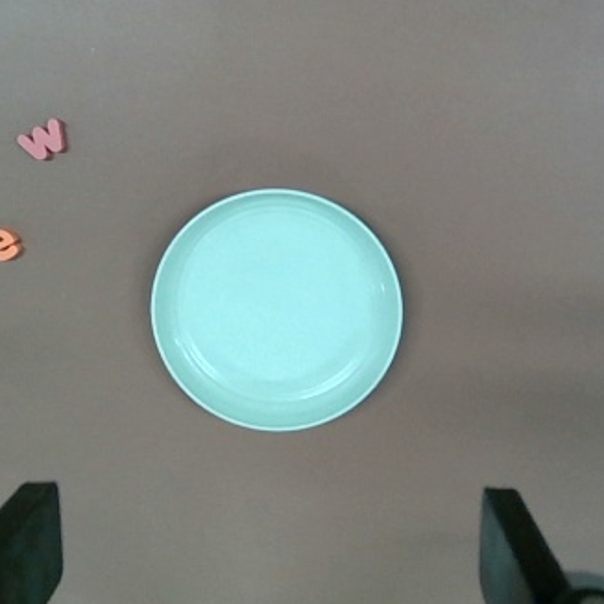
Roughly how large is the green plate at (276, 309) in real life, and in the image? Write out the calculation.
Actual size: about 19.9 cm
Edge pixels: (150, 310), (403, 310)
Size in the image = 403 - 150 = 253 px
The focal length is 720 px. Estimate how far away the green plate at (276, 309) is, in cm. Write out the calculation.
Depth = focal length * actual size / size in the image = 720 * 19.9 / 253 = 56.6 cm
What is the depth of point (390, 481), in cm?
61.5
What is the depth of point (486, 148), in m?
0.56
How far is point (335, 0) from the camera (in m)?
0.54
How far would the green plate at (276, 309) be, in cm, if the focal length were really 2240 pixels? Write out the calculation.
Depth = focal length * actual size / size in the image = 2240 * 19.9 / 253 = 176.2 cm
